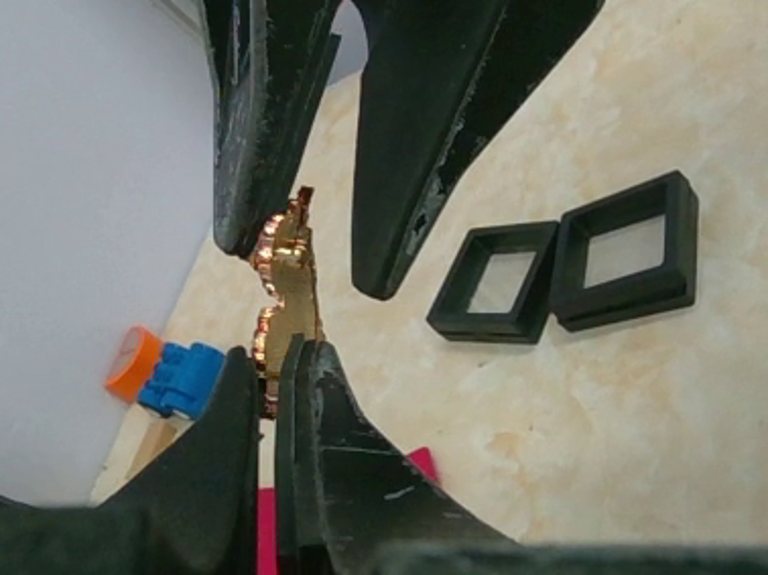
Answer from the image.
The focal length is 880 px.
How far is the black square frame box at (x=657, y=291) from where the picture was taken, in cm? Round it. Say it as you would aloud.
Forty-two centimetres.
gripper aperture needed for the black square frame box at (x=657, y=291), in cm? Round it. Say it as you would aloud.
Seven centimetres.
